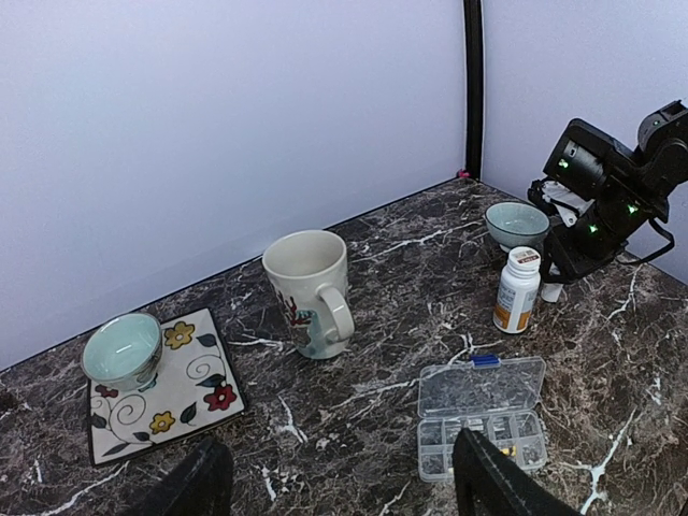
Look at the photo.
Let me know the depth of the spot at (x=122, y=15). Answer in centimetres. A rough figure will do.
39cm
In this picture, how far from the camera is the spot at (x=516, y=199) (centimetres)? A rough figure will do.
72cm
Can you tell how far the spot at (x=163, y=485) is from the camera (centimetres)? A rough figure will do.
6cm
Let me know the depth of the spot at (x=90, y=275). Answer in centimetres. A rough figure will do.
53cm
